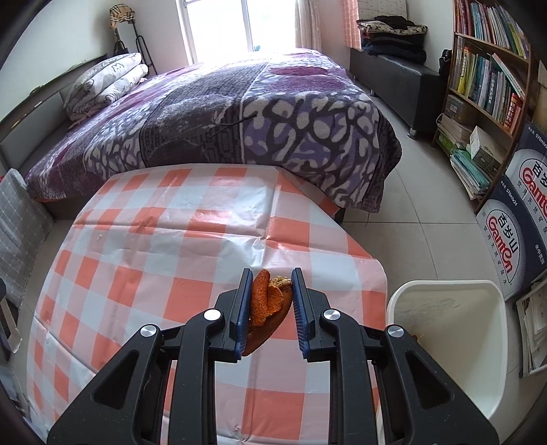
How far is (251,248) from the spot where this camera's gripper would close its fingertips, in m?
0.125

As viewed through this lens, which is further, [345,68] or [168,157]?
[345,68]

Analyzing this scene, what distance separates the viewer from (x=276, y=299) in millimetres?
100

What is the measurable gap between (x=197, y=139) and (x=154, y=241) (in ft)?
0.768

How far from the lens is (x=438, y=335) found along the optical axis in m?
0.289

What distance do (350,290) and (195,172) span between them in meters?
0.331

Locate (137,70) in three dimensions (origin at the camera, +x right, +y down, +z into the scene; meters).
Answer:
(-1.160, -1.305, 1.155)

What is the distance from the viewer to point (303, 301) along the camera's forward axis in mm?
87

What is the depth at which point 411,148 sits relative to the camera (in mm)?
838

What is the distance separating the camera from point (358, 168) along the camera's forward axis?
35.4 cm

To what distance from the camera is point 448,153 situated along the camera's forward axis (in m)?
0.714

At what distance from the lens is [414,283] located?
201mm

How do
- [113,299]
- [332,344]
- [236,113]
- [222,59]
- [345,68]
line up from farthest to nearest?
[345,68] → [222,59] → [236,113] → [113,299] → [332,344]

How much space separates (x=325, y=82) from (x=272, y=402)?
1.938 feet

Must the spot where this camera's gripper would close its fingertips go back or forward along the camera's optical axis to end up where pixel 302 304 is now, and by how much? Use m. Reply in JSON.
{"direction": "back", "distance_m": 0.044}

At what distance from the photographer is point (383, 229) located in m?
0.568

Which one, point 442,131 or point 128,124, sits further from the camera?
point 442,131

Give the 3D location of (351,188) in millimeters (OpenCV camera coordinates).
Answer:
(147, -65, 373)

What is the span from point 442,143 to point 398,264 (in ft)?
2.506

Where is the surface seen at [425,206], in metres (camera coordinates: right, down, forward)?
(0.539, -0.059, 0.604)

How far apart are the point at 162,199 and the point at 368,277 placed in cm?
33.5

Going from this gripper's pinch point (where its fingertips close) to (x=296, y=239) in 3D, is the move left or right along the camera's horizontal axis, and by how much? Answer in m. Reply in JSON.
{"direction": "right", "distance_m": 0.029}

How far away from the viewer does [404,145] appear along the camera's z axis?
85.3cm

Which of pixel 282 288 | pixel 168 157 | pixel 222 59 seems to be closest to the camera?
pixel 282 288

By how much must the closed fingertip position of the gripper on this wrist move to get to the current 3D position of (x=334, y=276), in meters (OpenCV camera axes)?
(0.067, 0.023, 0.097)

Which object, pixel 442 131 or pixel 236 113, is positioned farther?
pixel 442 131

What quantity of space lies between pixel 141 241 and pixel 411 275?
61.2cm
